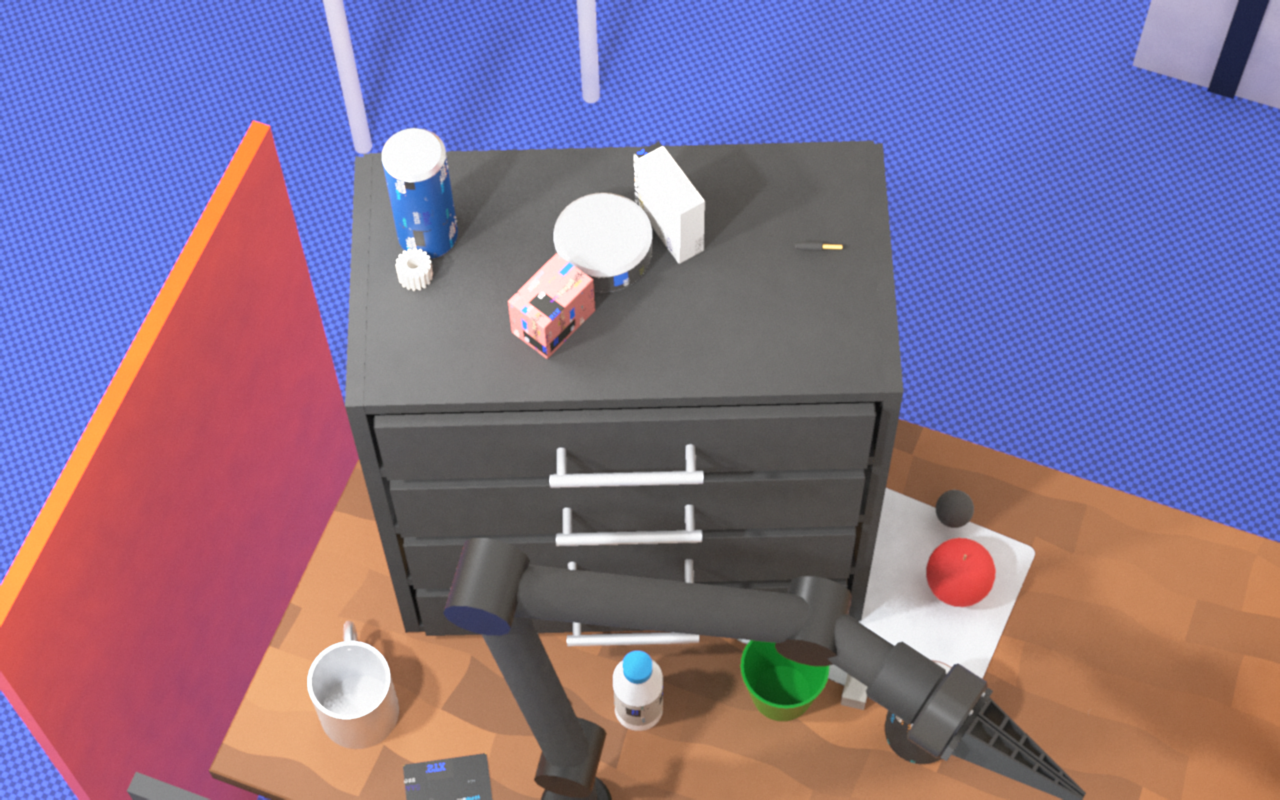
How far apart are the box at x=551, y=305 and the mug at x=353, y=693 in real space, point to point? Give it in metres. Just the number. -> 0.62
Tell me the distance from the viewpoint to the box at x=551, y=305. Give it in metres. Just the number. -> 2.01
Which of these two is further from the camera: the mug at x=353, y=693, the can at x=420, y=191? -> mug
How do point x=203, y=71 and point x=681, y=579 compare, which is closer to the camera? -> point x=681, y=579
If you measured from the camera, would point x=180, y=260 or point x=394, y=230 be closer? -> point x=394, y=230
